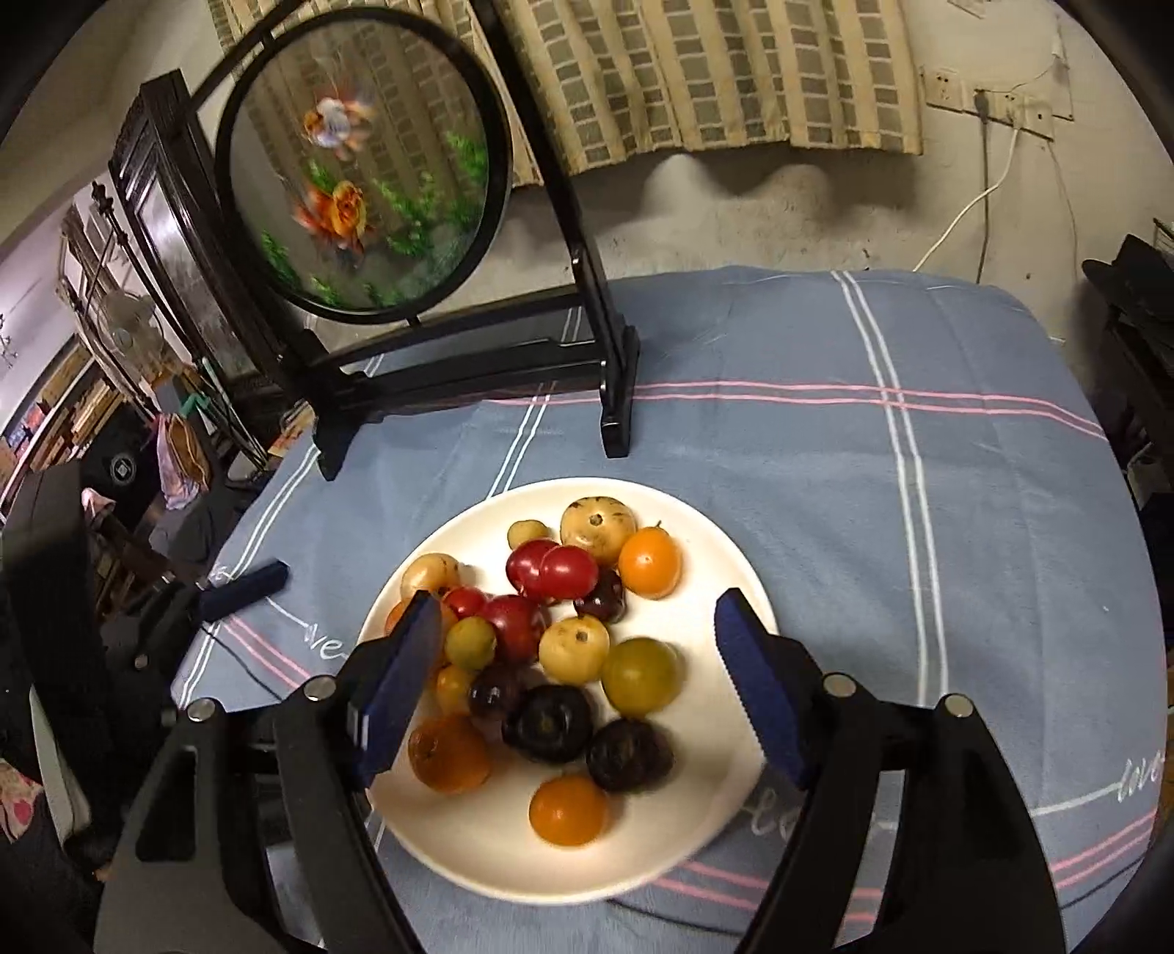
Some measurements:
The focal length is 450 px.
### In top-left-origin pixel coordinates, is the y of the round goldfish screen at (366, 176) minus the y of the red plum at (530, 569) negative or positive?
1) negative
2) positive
1

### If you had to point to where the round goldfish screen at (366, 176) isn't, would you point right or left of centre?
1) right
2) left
1

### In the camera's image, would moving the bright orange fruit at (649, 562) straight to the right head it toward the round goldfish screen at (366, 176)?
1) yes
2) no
2

